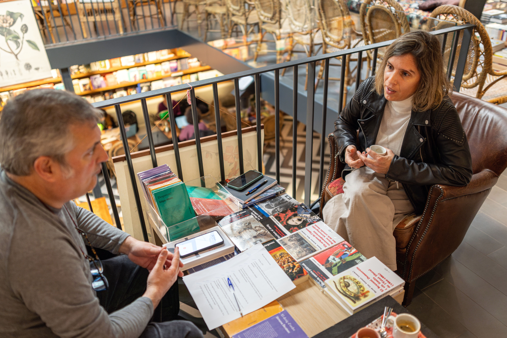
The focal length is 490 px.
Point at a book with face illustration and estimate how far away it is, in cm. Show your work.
Pixel: (290, 221)
Edge pixels: (265, 227), (315, 214)
Size in the image = √((315 − 265)² + (227 − 214)²) = 52 px
True size ≈ 17.2 cm
Depth = focal length × true size ÷ size in the image = 490 × 17.2 ÷ 52 = 162.1 cm
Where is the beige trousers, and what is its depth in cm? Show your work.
Pixel: (369, 213)
Edge pixels: (355, 169), (389, 268)
Size in the image = √((389 − 355)² + (268 − 169)²) = 105 px
True size ≈ 37.1 cm
Depth = focal length × true size ÷ size in the image = 490 × 37.1 ÷ 105 = 173.1 cm
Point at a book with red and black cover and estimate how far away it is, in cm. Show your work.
Pixel: (332, 262)
Edge pixels: (308, 272), (358, 251)
Size in the image = √((358 − 308)² + (272 − 251)²) = 54 px
True size ≈ 16.3 cm
Depth = focal length × true size ÷ size in the image = 490 × 16.3 ÷ 54 = 147.9 cm
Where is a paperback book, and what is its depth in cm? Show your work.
Pixel: (363, 284)
Edge pixels: (330, 293), (397, 275)
Size in the image = √((397 − 330)² + (293 − 275)²) = 69 px
True size ≈ 19.5 cm
Depth = focal length × true size ÷ size in the image = 490 × 19.5 ÷ 69 = 138.5 cm
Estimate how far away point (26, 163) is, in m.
1.059
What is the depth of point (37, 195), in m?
1.098
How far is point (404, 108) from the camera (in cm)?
172.1
